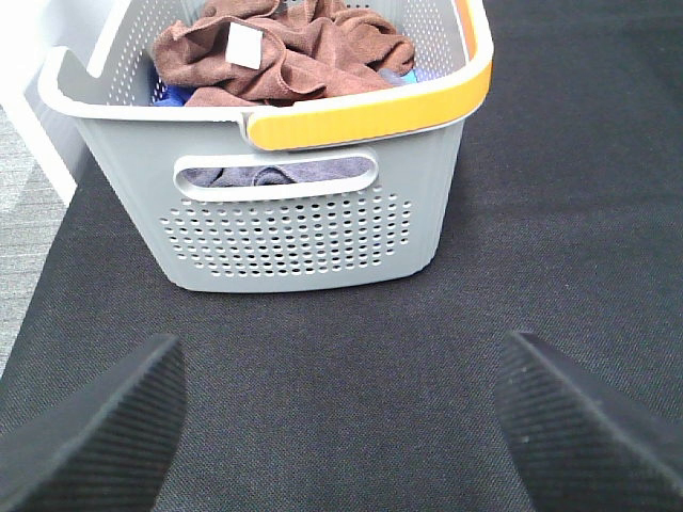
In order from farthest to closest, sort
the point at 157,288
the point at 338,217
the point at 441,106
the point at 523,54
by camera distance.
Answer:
the point at 523,54 > the point at 157,288 > the point at 338,217 > the point at 441,106

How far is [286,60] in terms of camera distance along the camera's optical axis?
442 millimetres

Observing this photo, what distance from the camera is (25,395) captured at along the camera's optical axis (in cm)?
38.7

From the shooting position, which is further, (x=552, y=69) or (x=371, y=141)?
(x=552, y=69)

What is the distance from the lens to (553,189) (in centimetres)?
48.8

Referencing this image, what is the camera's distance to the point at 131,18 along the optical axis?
1.442 feet

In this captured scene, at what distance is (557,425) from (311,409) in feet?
0.968

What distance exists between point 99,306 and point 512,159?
1.305ft

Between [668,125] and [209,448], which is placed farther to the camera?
[668,125]

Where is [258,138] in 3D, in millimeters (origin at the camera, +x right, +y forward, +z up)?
(-43, 280, 50)

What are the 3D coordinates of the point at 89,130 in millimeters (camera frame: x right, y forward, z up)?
(-138, 293, 56)

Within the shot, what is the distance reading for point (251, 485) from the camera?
33.8 centimetres

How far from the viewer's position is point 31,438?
0.249 ft

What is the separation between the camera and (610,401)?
87 millimetres

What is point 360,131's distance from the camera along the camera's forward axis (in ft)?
0.933

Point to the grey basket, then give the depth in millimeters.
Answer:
(311, 240), 367 millimeters

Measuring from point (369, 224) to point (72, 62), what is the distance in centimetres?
21.5

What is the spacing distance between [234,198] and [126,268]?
18.5 cm
